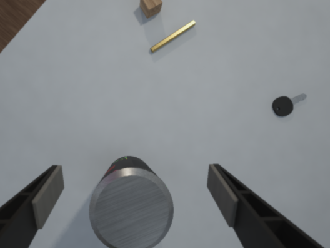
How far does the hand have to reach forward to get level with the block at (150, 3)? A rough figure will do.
19 centimeters.
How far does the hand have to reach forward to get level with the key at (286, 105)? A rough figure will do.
17 centimeters.
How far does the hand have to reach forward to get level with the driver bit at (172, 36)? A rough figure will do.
19 centimeters.
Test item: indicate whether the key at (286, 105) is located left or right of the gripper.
Right.
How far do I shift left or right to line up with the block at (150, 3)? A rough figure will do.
Right by 2 centimeters.
